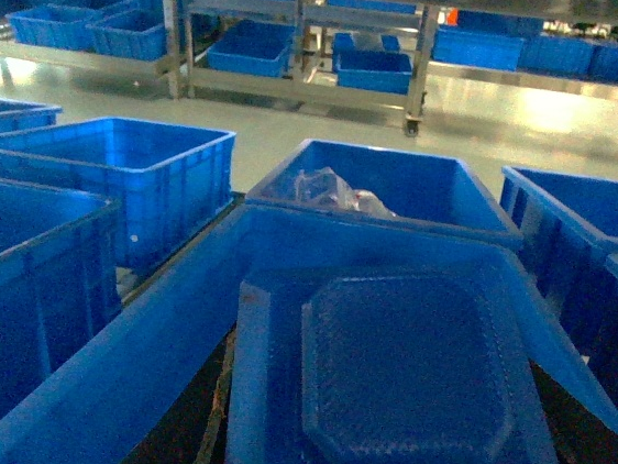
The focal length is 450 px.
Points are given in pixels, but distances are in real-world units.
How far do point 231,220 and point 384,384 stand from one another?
44.7 centimetres

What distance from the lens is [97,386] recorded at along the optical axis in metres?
0.264

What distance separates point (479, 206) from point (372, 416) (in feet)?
2.271

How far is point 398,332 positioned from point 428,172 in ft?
3.067

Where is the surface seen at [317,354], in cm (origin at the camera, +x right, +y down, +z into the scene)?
(0.1, 1.8, 6.5)

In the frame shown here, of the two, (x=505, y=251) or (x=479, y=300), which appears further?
(x=505, y=251)

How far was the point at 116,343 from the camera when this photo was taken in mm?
279

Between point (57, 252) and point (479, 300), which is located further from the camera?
point (57, 252)

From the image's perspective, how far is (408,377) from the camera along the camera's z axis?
63mm

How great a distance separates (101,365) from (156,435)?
0.231m

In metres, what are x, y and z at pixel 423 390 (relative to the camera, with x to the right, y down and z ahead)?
(0.016, 0.023, 0.063)

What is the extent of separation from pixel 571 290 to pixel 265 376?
63.3 cm

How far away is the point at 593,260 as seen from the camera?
1.750 ft

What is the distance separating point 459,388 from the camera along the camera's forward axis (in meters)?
0.063

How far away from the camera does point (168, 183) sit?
71.4cm

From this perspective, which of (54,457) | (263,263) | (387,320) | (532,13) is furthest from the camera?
(532,13)

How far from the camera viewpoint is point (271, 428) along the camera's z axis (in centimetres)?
6.1

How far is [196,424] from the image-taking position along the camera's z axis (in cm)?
6.3

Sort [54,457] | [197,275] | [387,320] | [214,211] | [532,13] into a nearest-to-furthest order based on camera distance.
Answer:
[387,320] < [54,457] < [197,275] < [532,13] < [214,211]

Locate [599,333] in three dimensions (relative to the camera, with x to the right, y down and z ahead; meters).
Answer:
(0.347, 0.122, 0.512)

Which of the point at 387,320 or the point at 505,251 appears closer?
the point at 387,320

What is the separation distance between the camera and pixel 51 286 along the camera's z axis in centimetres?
42.8

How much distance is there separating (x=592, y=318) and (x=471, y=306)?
575mm
